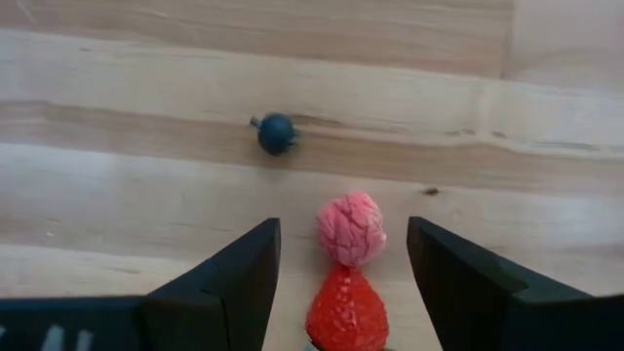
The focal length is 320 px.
To aim the arm at the small dark blue berry, jog it 2.6 centimeters left and 3.0 centimeters up.
Right now, the strawberry is 3.4 centimeters from the gripper tips.
Moving straight along its axis, the tool tip reaches the level of the small dark blue berry after 2.3 centimeters.
